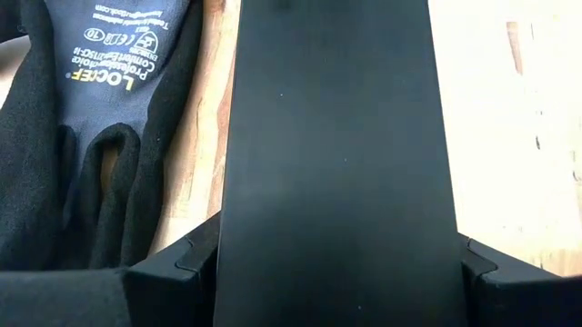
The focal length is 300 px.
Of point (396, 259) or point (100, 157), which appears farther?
point (100, 157)

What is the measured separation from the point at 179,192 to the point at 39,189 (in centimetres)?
4.6

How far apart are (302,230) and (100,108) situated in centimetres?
10.6

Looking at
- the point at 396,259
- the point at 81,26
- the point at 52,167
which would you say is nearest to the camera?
the point at 396,259

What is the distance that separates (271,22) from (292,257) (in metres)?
0.063

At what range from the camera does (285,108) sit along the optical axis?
0.074m

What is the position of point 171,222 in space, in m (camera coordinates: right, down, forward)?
(-0.049, 0.023, 0.118)

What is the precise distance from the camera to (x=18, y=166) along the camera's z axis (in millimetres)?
104

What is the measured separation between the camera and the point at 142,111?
0.400ft

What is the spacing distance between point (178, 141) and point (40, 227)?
56mm

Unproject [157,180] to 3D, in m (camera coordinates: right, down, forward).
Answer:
(-0.053, 0.005, 0.114)

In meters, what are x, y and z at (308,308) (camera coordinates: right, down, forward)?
(0.003, 0.030, 0.063)

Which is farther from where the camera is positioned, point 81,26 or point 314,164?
point 81,26

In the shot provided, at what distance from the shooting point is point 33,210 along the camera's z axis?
99mm

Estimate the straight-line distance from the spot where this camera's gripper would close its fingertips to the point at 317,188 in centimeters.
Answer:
4.3

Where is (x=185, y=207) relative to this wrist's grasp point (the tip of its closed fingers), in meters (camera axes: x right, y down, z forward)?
(-0.054, -0.002, 0.009)

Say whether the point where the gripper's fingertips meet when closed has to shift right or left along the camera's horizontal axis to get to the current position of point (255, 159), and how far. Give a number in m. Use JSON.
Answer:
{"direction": "left", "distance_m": 0.019}

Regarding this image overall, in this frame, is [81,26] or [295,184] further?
[81,26]

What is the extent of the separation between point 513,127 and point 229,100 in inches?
4.73

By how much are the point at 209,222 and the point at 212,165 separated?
0.137 ft

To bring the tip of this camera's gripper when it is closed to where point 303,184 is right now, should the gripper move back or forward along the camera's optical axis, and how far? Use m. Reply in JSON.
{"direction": "back", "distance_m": 0.040}

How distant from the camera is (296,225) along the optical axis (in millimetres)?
67

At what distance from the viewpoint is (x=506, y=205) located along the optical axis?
112mm

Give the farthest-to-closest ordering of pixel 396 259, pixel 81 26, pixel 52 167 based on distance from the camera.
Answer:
pixel 81 26, pixel 52 167, pixel 396 259

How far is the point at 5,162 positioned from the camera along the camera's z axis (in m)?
0.105

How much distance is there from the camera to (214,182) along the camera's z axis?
121 millimetres

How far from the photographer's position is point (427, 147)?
74 millimetres
